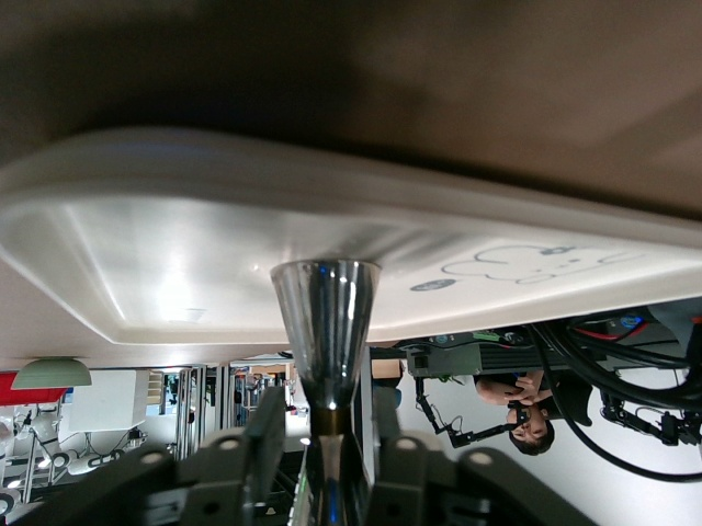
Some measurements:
In the photo, the tray at x=165, y=252 is found to the left of the gripper.
The gap between the jaw tips and the jigger at x=325, y=318 is about 56 millimeters.
